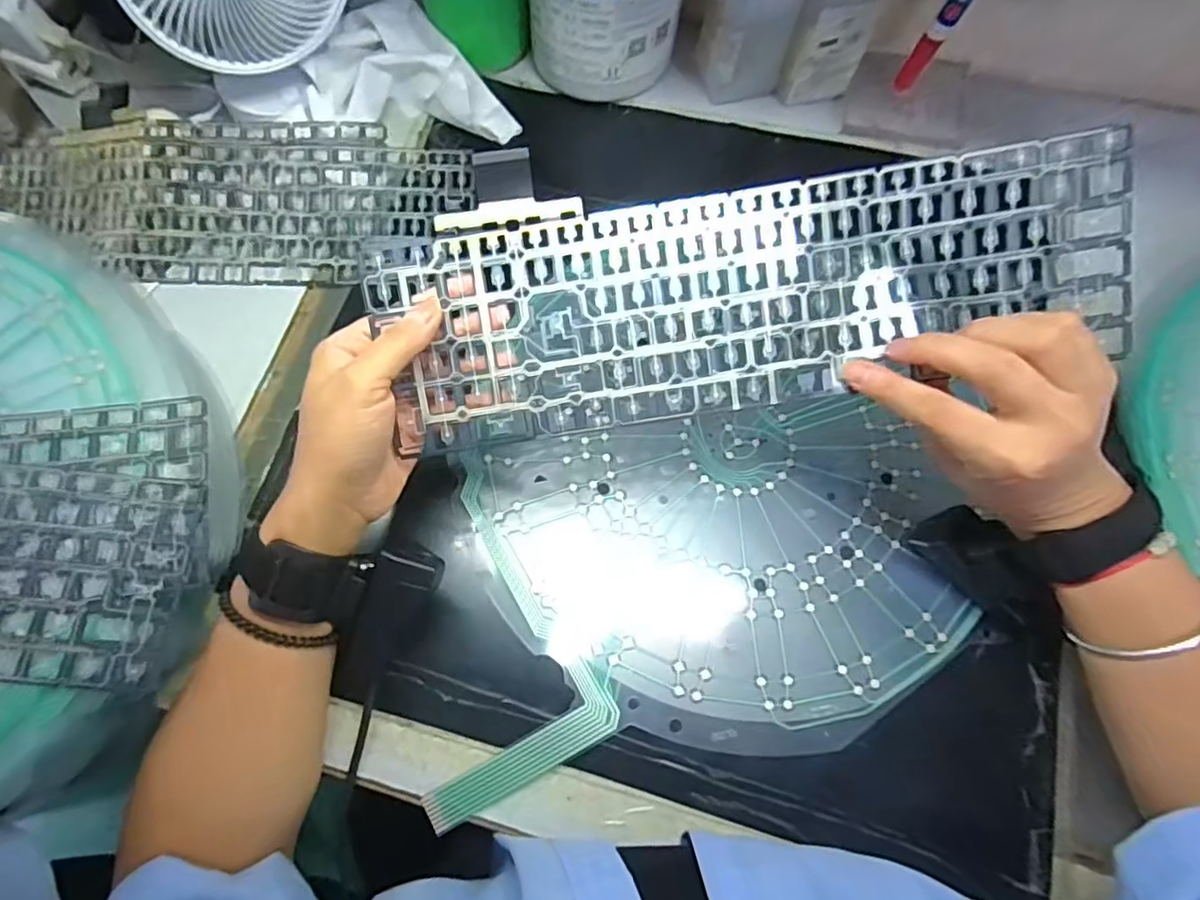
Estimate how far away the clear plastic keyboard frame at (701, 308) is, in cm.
30.8
